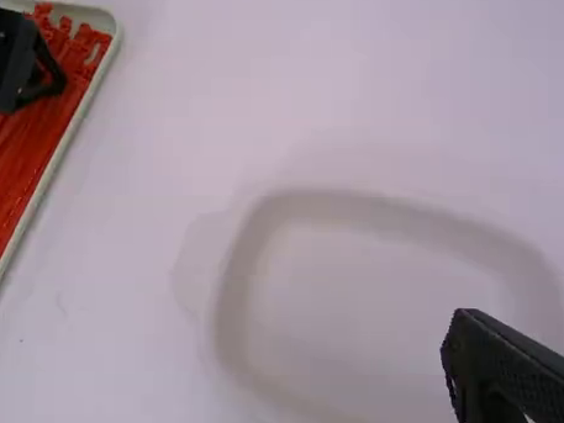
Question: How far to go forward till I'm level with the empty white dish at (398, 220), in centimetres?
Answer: Close to 19.0cm.

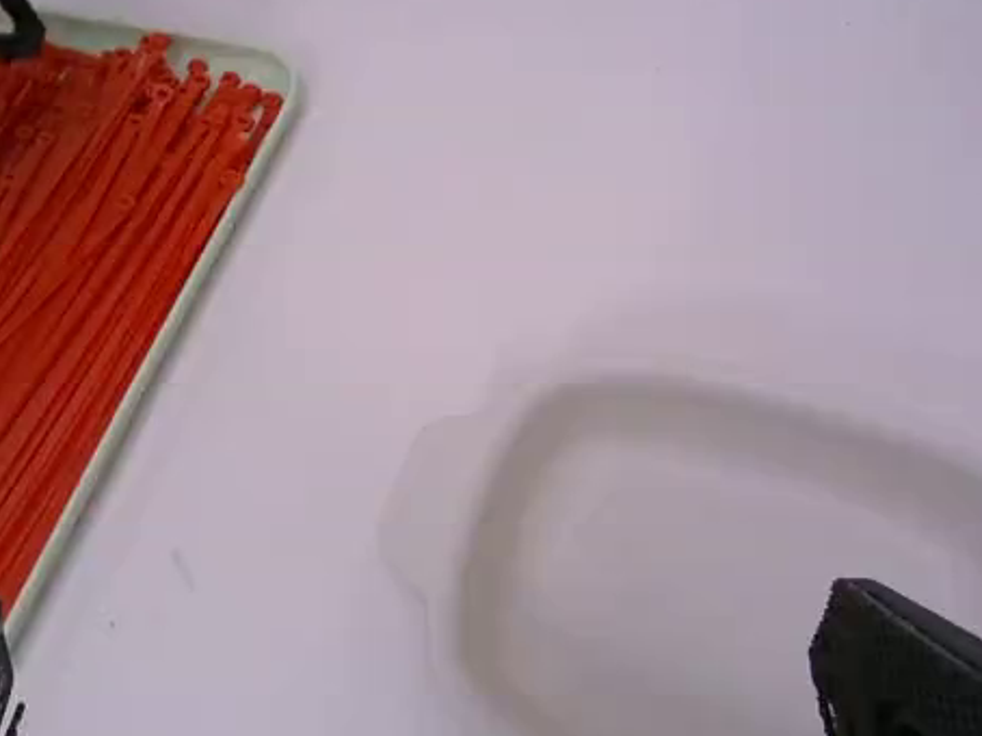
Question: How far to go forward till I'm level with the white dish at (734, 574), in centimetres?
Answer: Close to 15.9cm.

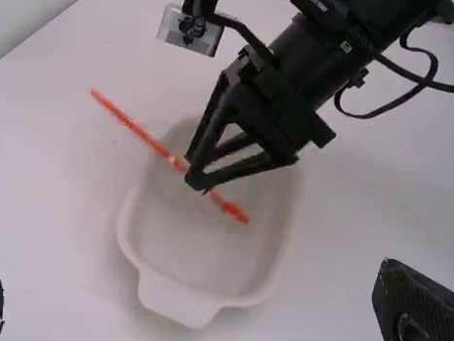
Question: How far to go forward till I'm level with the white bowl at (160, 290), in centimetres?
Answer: Close to 13.1cm.

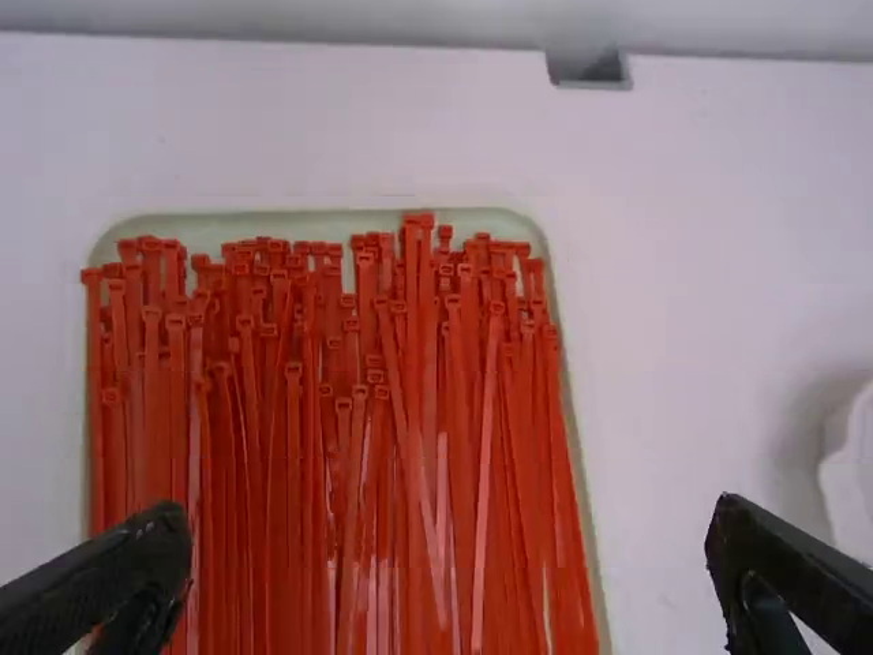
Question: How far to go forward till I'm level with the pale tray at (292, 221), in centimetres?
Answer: Close to 23.9cm.

